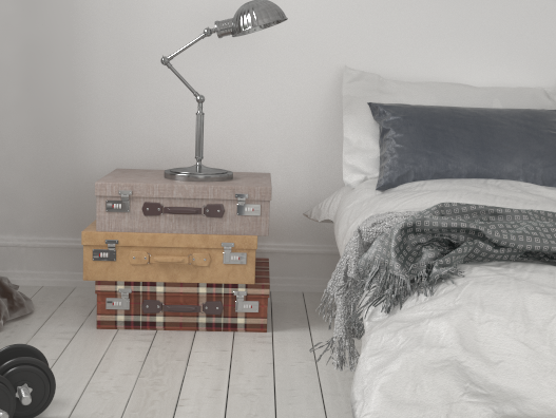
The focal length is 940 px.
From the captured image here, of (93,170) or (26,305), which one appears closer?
(26,305)

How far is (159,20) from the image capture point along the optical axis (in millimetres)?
4066

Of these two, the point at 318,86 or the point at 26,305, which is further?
the point at 318,86

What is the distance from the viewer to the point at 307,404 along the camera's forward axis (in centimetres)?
278

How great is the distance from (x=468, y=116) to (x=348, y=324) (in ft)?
4.35

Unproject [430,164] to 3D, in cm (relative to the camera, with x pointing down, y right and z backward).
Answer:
(-17, 57, -348)

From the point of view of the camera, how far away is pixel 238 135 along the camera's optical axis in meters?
4.14

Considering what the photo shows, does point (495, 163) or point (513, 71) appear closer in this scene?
point (495, 163)

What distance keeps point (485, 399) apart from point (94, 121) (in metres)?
2.66

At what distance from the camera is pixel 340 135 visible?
13.6 feet

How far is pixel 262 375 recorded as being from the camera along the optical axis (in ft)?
9.99

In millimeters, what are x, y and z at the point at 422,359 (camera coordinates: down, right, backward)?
(298, 287, -1859)

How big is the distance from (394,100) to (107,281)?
4.47 feet

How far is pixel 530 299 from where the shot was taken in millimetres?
1995

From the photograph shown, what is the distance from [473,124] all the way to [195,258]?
1183mm

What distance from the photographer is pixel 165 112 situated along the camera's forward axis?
412 cm

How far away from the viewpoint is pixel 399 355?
6.16ft

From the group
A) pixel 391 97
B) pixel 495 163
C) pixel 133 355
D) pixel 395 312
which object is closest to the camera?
pixel 395 312

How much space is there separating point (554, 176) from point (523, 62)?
817 mm

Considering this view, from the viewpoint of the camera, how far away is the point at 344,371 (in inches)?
122

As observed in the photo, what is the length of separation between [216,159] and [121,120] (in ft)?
1.47

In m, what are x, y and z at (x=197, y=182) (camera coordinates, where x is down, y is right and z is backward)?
(-0.10, -0.30, -3.54)

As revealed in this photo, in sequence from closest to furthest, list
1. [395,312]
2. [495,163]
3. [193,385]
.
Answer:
1. [395,312]
2. [193,385]
3. [495,163]
